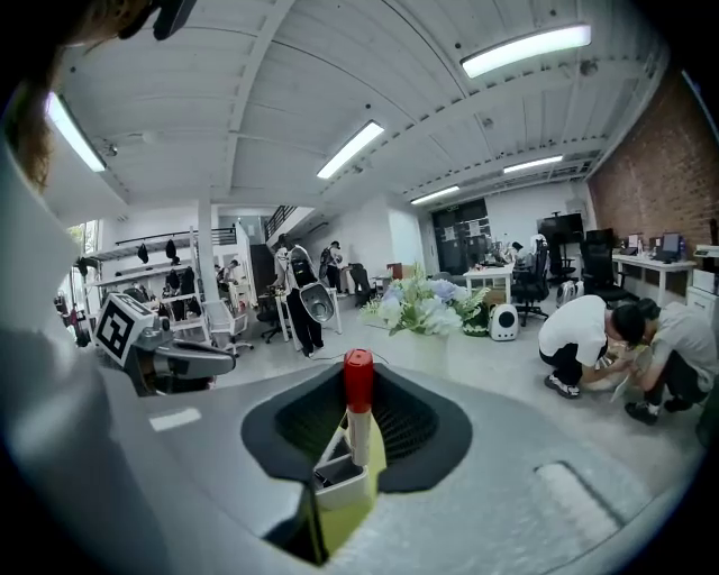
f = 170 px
- For this photo, is the spot at [374, 224] or the spot at [403, 343] closer to the camera?
- the spot at [403, 343]
- Estimate the distance that separates the spot at [422, 224] and the spot at [403, 343].
- ~4.0 meters
- Could you check if the spot at [466, 146] is closer to the camera than 3.8 meters?
- yes
- What's the camera depth reading for the spot at [422, 224]?
- ~4.8 meters
- Give me the depth of the spot at [367, 345].
- ~2.1 meters
- Distance from camera: which is greater, the spot at [281, 201] or the spot at [413, 243]?
- the spot at [413, 243]
